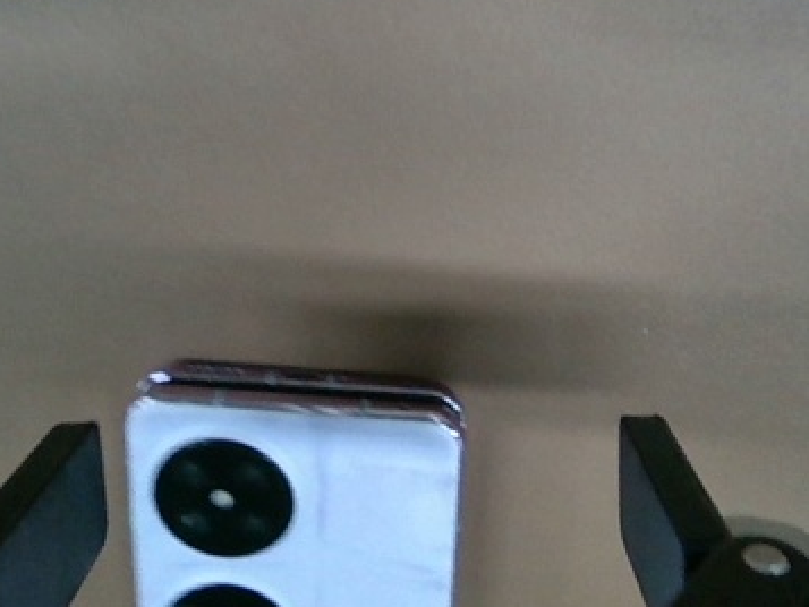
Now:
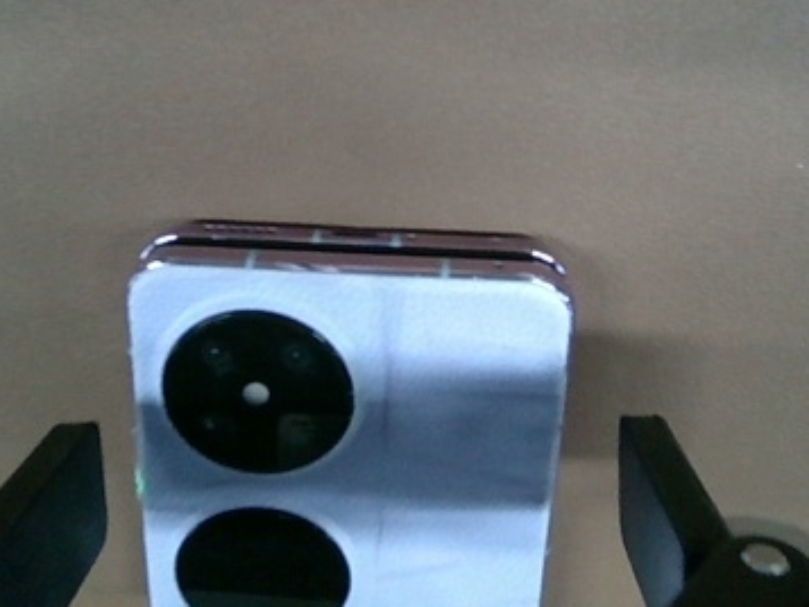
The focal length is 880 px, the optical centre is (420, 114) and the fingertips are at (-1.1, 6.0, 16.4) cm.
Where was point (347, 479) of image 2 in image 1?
[291, 563]
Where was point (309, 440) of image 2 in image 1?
[261, 533]
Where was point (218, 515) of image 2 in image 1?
[193, 588]
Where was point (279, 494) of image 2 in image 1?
[240, 574]
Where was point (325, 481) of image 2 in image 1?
[274, 564]
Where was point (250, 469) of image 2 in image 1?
[217, 554]
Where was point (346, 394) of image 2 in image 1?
[288, 501]
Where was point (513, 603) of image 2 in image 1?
out of view
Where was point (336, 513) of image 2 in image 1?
[283, 588]
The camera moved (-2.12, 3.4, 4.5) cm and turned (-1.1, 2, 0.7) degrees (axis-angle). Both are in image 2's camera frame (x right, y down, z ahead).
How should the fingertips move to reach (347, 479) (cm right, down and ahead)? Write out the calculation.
In image 1: (291, 563)
Lens distortion: small
Corrected for the turn = (291, 563) rotated by (1.1, -2, -0.7) degrees = (266, 546)
Disparity in x = 266 - 347 = -81 px
Pixels from centre = 266 - 420 = -154 px
Depth = (focal length * move right - pixels from centre * move ahead) / disparity = (880 * (-2.12) - (-154) * 4.5) / (-81) = (-1865.6 - (-693)) / (-81) = -1172.6 / (-81) = 14.5 cm
Right of the camera = (x - centre x) * depth / focal length = (347 - 420) * 14.5 / 880 = -1.2 cm
Down from the camera = (y - centre y) * depth / focal length = (479 - 114) * 14.5 / 880 = 6.0 cm
Offset = (right, down, depth) - fingertips = (-1.2, 6.0, 14.5) - (-1.1, 6.0, 16.4) = (-0.1, 0.0, -1.9) cm
Between the fingers? yes
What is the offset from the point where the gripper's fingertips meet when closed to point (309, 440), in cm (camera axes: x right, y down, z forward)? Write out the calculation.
In image 1: (261, 533)
Lens distortion: small
Corrected for the turn = (261, 533) rotated by (1.1, -2, -0.7) degrees = (236, 517)
Disparity in y = 517 - 440 = 77 px
Pixels from centre = 517 - 114 = 403 px
Depth = (focal length * move down - pixels from centre * move ahead) / disparity = (880 * 3.4 - 403 * 4.5) / 77 = (2992 - 1813.5) / 77 = 1178.5 / 77 = 15.3 cm
Right of the camera = (x - centre x) * depth / focal length = (309 - 420) * 15.3 / 880 = -1.9 cm
Down from the camera = (y - centre y) * depth / focal length = (440 - 114) * 15.3 / 880 = 5.7 cm
Offset = (right, down, depth) - fingertips = (-1.9, 5.7, 15.3) - (-1.1, 6.0, 16.4) = (-0.8, -0.3, -1.1) cm
Between the fingers? yes
